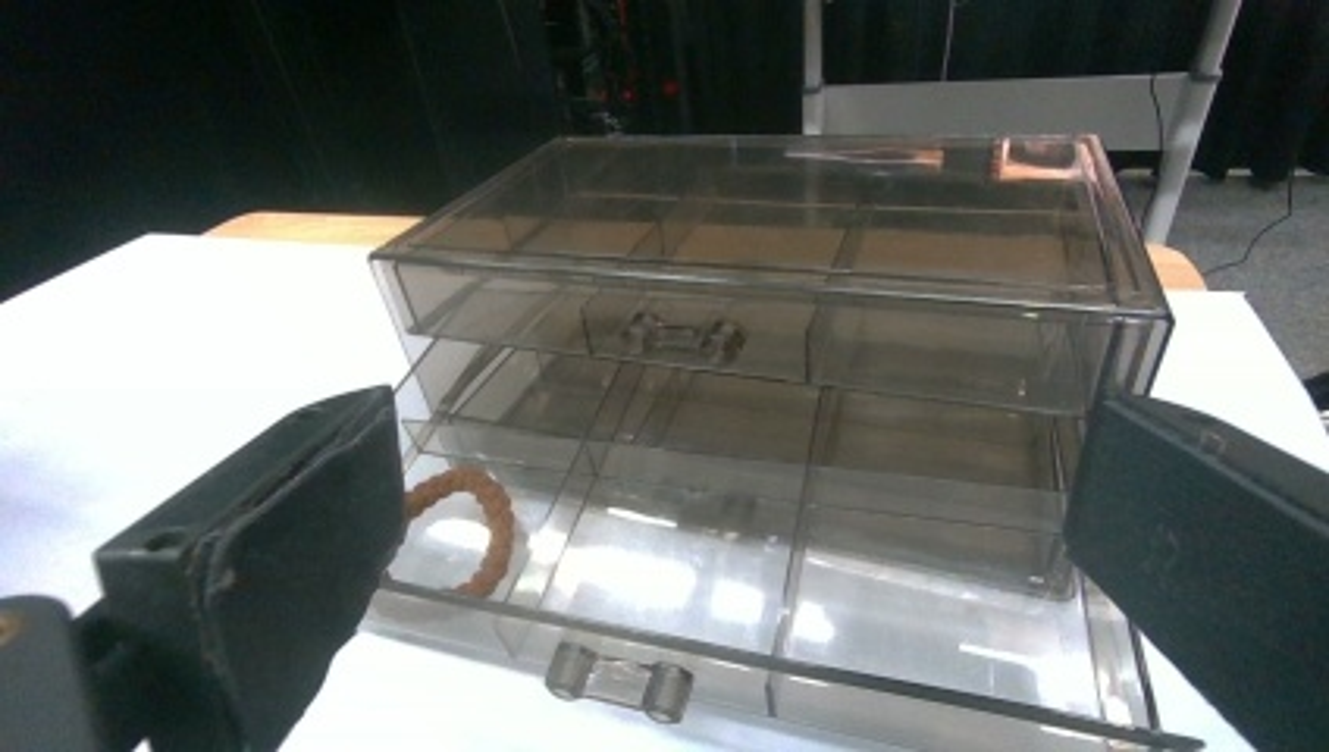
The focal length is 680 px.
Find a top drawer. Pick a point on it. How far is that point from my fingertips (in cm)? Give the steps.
Where the fingertips would meet: at (717, 415), depth ≈ 11.2 cm
Top drawer: at (888, 289), depth ≈ 17.4 cm
Ahead = object depth − fingertip depth = 17.4 − 11.2 = 6.2 cm
Right of the fingertips ≈ 4.9 cm
Down from the fingertips ≈ -2.8 cm
Distance = √(ahead² + right² + down²) = √(6.2² + 4.9² + (-2.8)²) = 8.4 cm
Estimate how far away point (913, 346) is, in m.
0.180
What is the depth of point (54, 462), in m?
0.339
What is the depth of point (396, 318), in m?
0.248
